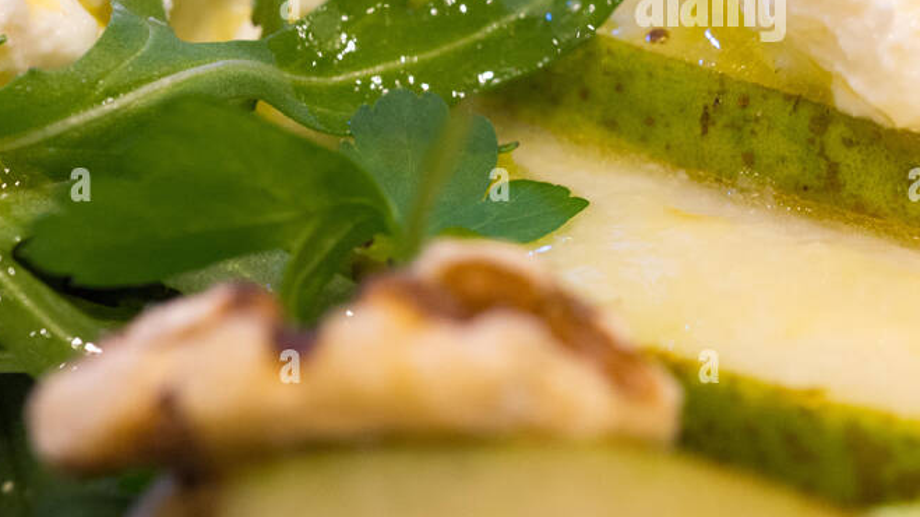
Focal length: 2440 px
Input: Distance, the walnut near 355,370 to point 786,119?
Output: 4.8 centimetres.
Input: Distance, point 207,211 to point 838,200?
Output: 4.4 centimetres.
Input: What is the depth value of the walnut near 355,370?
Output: 13.1 centimetres.
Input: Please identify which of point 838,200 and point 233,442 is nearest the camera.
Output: Point 233,442.
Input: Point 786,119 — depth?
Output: 17.0 centimetres.
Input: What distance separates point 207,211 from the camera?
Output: 15.2 centimetres.
